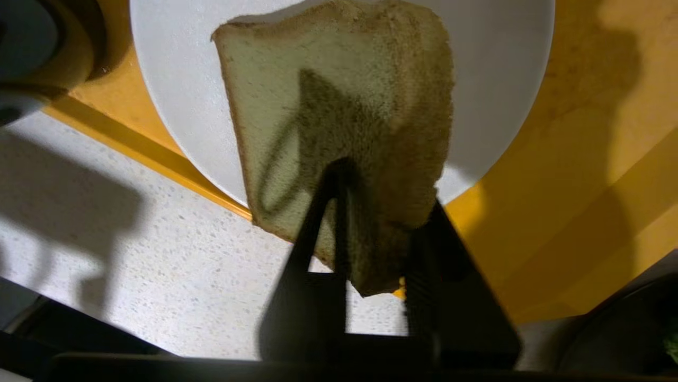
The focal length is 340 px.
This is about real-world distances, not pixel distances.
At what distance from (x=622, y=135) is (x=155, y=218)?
0.997 ft

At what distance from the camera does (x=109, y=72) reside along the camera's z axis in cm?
19.8

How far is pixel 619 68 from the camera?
0.18 metres

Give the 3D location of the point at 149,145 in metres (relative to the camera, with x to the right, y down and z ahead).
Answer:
(-0.121, -0.030, 0.215)

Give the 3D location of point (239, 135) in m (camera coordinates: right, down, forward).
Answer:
(-0.054, -0.031, 0.185)

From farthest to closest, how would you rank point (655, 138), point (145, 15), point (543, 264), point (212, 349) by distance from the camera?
point (212, 349) > point (543, 264) > point (655, 138) > point (145, 15)

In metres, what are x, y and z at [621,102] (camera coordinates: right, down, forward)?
(0.154, -0.049, 0.185)

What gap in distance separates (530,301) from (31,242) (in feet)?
1.23

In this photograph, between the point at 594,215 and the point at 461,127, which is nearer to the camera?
the point at 461,127

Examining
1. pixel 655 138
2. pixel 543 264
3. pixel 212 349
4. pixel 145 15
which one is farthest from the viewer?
pixel 212 349

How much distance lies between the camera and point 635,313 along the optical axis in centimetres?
23.6

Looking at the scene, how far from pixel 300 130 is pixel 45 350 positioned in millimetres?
427

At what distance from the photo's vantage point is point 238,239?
250 millimetres

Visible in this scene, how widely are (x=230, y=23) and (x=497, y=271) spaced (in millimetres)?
230

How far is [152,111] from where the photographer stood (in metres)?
0.21

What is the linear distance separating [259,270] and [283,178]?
119 mm

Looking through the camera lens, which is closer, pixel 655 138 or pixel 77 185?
pixel 655 138

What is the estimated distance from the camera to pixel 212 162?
20.2 centimetres

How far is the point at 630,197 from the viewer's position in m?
0.20

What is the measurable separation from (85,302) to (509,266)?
0.35 meters

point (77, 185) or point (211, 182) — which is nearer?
point (211, 182)

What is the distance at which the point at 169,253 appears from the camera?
261mm

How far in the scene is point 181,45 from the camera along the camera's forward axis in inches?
6.95
